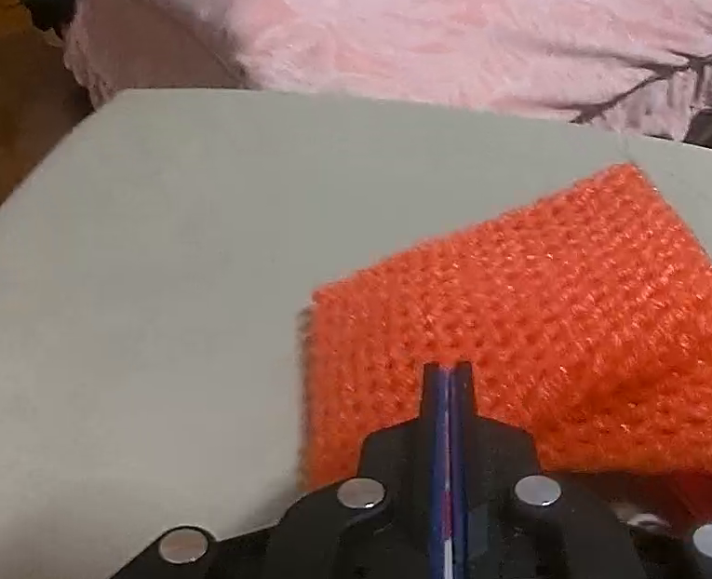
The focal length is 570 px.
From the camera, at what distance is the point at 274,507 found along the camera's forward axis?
7.30 inches

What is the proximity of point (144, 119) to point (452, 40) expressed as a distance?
336mm

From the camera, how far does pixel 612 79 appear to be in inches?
25.68

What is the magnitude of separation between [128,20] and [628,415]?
104.3 cm

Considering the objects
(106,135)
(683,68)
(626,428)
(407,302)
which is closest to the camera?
(626,428)

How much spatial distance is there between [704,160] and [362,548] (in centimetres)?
39.6

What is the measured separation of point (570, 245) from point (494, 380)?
5.1 centimetres

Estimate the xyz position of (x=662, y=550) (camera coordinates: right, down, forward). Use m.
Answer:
(0.041, 0.039, 0.067)

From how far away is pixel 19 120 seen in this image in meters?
1.552

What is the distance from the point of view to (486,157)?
344mm

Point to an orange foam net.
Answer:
[520,325]

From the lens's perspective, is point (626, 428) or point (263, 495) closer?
point (626, 428)

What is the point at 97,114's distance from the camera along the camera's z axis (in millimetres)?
398

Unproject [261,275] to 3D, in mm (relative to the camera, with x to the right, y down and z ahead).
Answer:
(-45, -6, 270)

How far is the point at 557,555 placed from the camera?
0.066 meters

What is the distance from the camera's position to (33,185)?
328mm

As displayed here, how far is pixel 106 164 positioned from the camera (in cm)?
34.3

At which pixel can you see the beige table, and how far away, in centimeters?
(92,343), 23.7 centimeters

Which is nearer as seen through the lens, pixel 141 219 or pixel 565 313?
pixel 565 313
